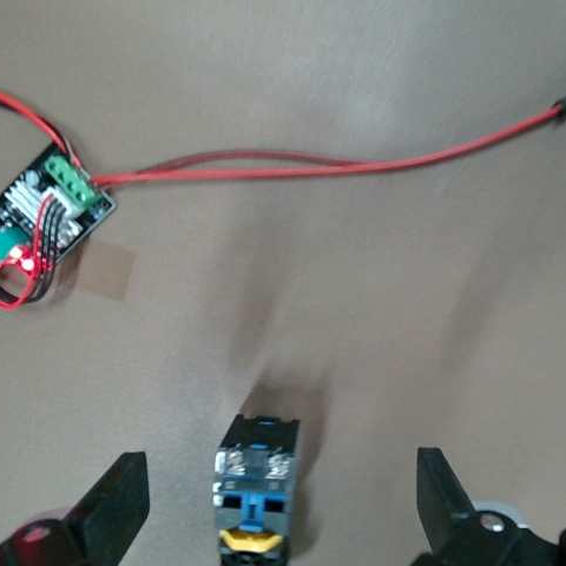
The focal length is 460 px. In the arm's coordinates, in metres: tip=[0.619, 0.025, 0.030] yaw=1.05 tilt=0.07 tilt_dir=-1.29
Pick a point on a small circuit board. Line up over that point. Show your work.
Small circuit board: pixel (7, 218)
Going straight down, the gripper lands at: (289, 439)
Offset right in the picture ≈ -0.117 m
Offset up in the picture ≈ 0.090 m
Picture right, in the arm's axes = (cos(yaw), sin(yaw)) = (cos(1.05), sin(1.05)) = (0.498, 0.867)
Picture up, in the arm's axes = (-sin(yaw), cos(yaw)) = (-0.867, 0.498)
Move = offset right × picture right + offset up × picture up = -0.117 × (0.498, 0.867) + 0.090 × (-0.867, 0.498) = (-0.136, -0.057) m
New position = tip + move = (0.619, 0.025) + (-0.136, -0.057) = (0.483, -0.032) m
Length of the move = √((-0.136)² + (-0.057)²) = 0.147 m
Lined up to begin with (within 0.02 m)? 0.147 ≥ 0.02, so no
